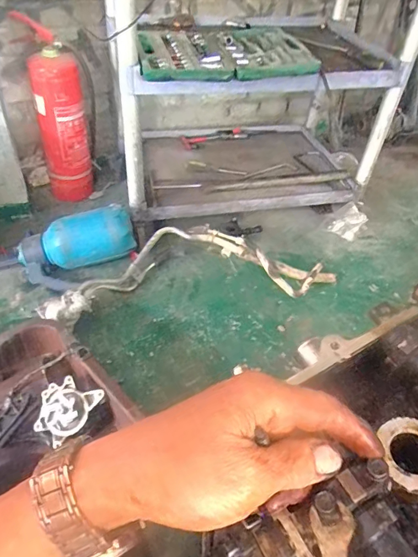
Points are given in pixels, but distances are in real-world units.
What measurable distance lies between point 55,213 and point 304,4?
1064 millimetres

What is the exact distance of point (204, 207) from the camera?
1.123 m

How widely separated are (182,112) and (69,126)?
438 millimetres

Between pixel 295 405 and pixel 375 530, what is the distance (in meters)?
0.073

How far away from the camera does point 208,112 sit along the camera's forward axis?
144.3 centimetres

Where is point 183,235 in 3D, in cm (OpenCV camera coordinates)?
(-6.6, -11.2, 108.9)

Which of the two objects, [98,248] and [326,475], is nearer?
[326,475]

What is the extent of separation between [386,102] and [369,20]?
2.105 ft

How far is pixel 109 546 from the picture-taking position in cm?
20.1

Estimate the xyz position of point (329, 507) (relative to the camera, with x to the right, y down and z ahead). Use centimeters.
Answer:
(6.0, 11.4, 20.7)

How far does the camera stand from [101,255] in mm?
1032

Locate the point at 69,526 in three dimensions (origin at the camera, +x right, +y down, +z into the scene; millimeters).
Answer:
(-63, 112, 187)

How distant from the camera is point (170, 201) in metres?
1.114

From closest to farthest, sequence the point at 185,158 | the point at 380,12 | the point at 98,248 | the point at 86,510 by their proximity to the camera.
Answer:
the point at 86,510, the point at 98,248, the point at 185,158, the point at 380,12

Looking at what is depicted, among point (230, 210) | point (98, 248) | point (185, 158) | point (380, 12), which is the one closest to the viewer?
point (98, 248)

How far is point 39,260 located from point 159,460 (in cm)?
95.5

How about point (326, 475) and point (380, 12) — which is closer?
point (326, 475)

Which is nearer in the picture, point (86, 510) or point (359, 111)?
point (86, 510)

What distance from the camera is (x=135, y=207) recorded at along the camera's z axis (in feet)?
3.503

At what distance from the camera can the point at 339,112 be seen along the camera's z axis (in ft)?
5.225

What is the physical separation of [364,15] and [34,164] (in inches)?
48.63

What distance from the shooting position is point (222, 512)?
17.6 centimetres

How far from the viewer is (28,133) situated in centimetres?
121.4
